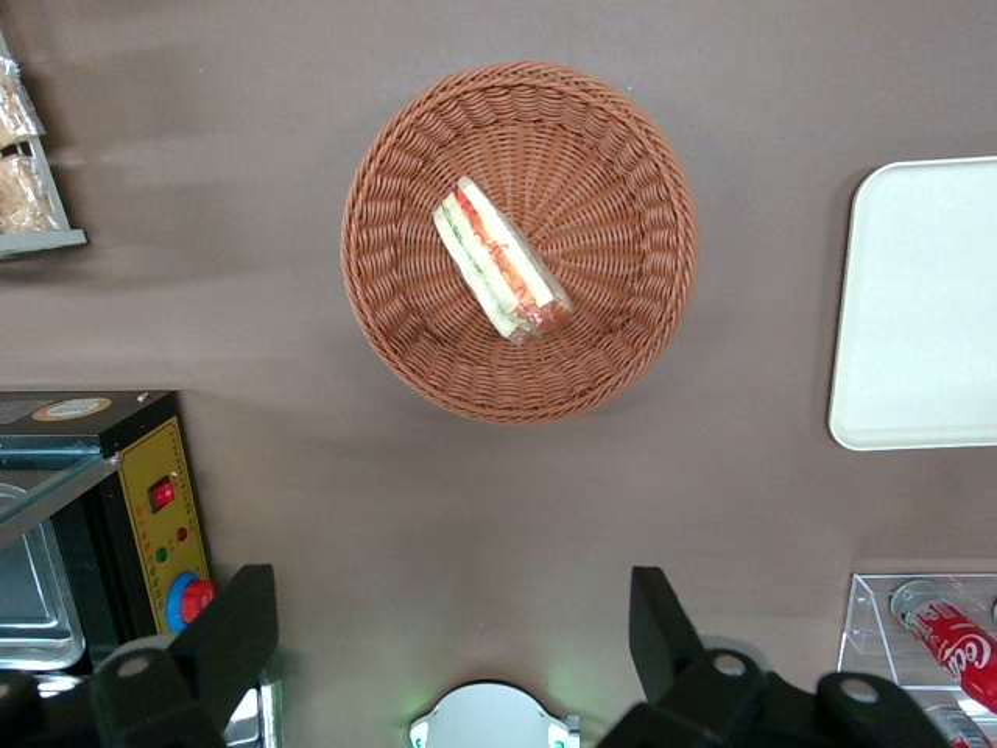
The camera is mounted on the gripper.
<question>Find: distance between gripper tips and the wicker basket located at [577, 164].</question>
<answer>16.8 in</answer>
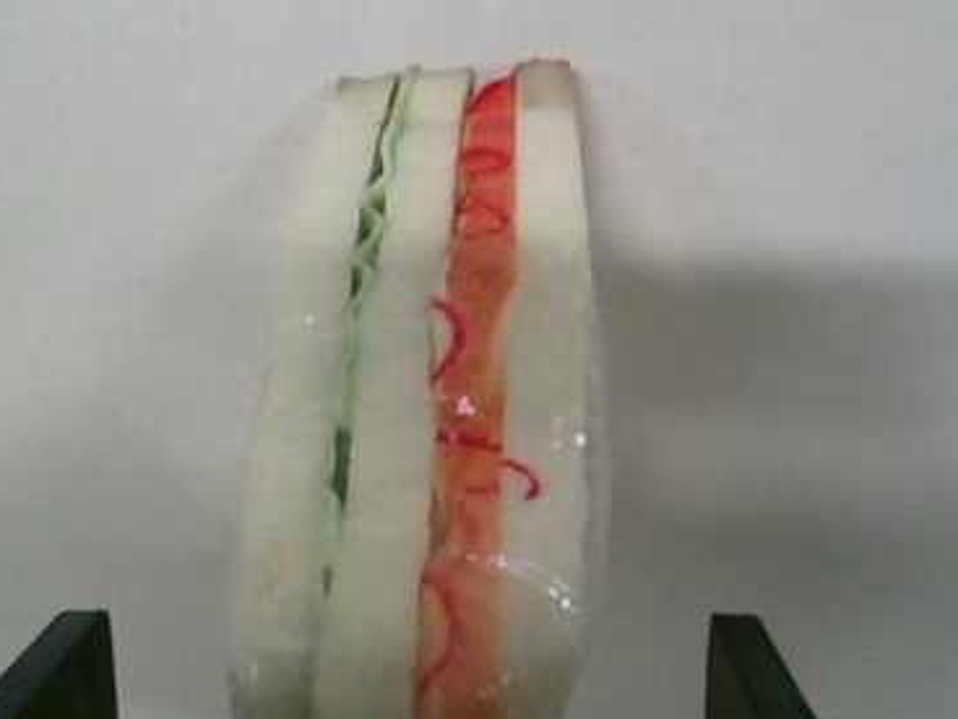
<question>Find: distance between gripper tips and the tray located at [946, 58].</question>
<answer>5.7 in</answer>
